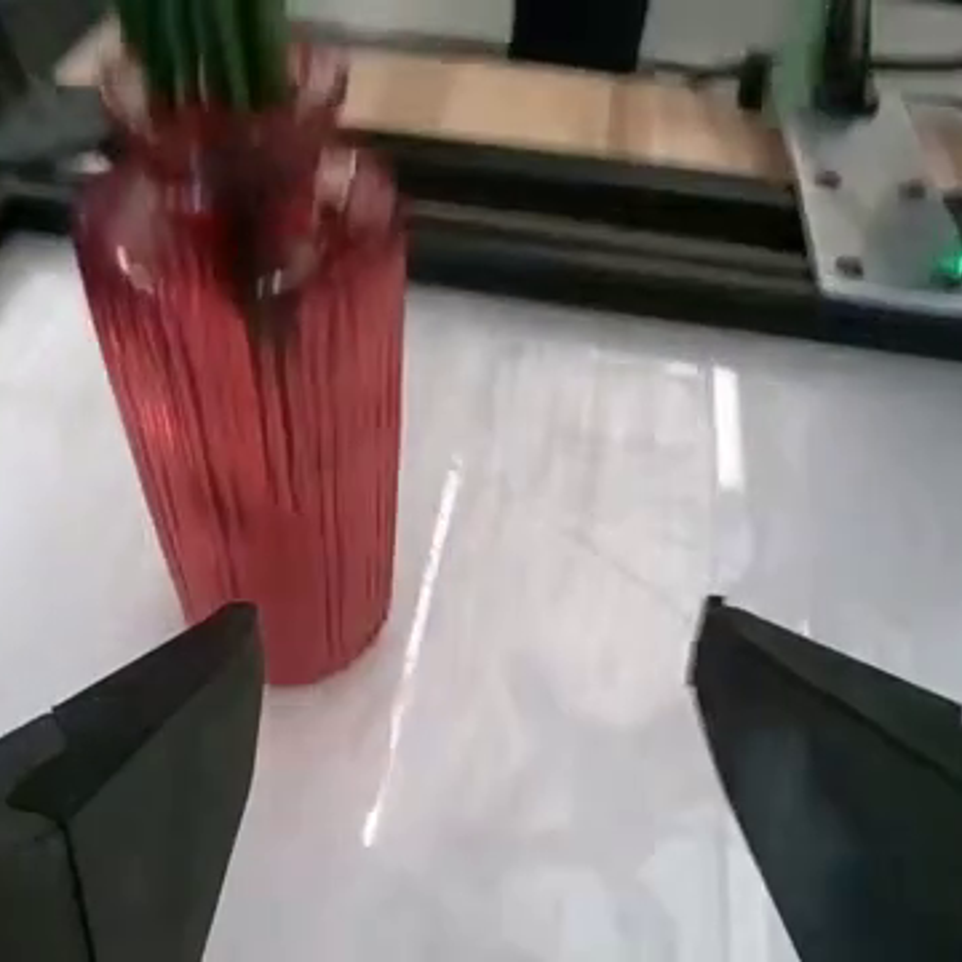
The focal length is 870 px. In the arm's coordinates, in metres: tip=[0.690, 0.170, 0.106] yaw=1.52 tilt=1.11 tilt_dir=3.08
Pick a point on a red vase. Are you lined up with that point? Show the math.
Red vase: pixel (241, 223)
Spot straight below the gripper: (447, 890)
Error right in the picture ≈ -0.034 m
Error up in the picture ≈ 0.046 m
Picture right, in the arm's axes = (cos(yaw), sin(yaw)) = (cos(1.52), sin(1.52)) = (0.051, 0.999)
Picture up, in the arm's axes = (-sin(yaw), cos(yaw)) = (-0.999, 0.051)
Move = error right × picture right + error up × picture up = -0.034 × (0.051, 0.999) + 0.046 × (-0.999, 0.051) = (-0.048, -0.032) m
New position = tip + move = (0.690, 0.170) + (-0.048, -0.032) = (0.642, 0.138) m
Distance to move = √((-0.048)² + (-0.032)²) = 0.058 m
Lined up (within 0.02 m)? 0.058 ≥ 0.02, so no
